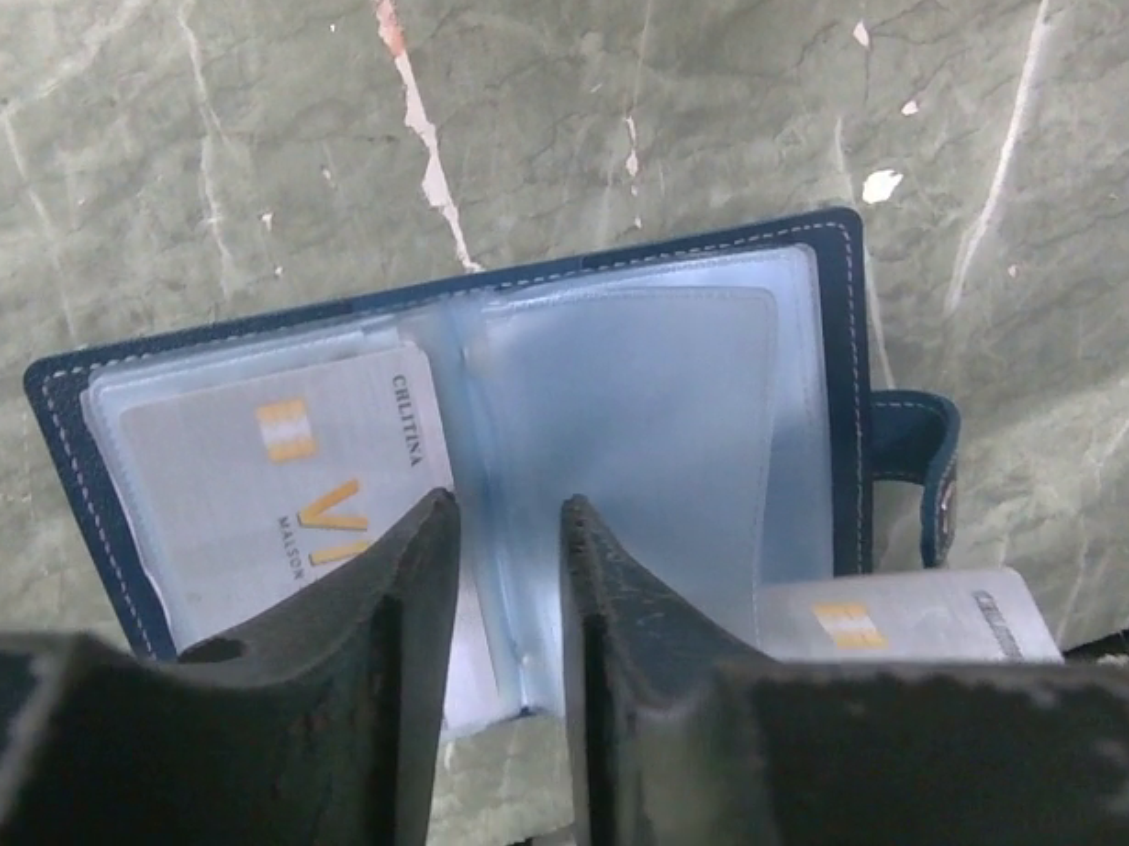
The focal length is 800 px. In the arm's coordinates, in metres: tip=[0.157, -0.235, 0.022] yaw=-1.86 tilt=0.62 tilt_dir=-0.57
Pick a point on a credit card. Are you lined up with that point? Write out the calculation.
Credit card: pixel (281, 463)
Where the gripper would land, going straight down: (502, 488)
Offset right in the image ≈ -0.041 m
Offset up in the image ≈ 0.009 m
Image right, in the arm's axes = (cos(yaw), sin(yaw)) = (cos(-1.86), sin(-1.86)) = (-0.285, -0.958)
Image up, in the arm's axes = (-sin(yaw), cos(yaw)) = (0.958, -0.285)
Move = offset right * image right + offset up * image up = -0.041 * (-0.285, -0.958) + 0.009 * (0.958, -0.285) = (0.020, 0.037) m
Target = tip + move = (0.157, -0.235) + (0.020, 0.037) = (0.177, -0.198) m
Distance to move = sqrt(0.020^2 + 0.037^2) = 0.042 m
Lined up (within 0.02 m)? 0.042 >= 0.02, so no
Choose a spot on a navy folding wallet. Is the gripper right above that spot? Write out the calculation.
Navy folding wallet: pixel (637, 375)
Where the gripper would land, going straight down: (502, 488)
Offset right in the image ≈ 0.025 m
Offset up in the image ≈ 0.023 m
Image right, in the arm's axes = (cos(yaw), sin(yaw)) = (cos(-1.86), sin(-1.86)) = (-0.285, -0.958)
Image up, in the arm's axes = (-sin(yaw), cos(yaw)) = (0.958, -0.285)
Move = offset right * image right + offset up * image up = 0.025 * (-0.285, -0.958) + 0.023 * (0.958, -0.285) = (0.015, -0.031) m
Target = tip + move = (0.157, -0.235) + (0.015, -0.031) = (0.172, -0.266) m
Distance to move = sqrt(0.015^2 + (-0.031)^2) = 0.034 m
Lined up (within 0.02 m)? 0.034 >= 0.02, so no
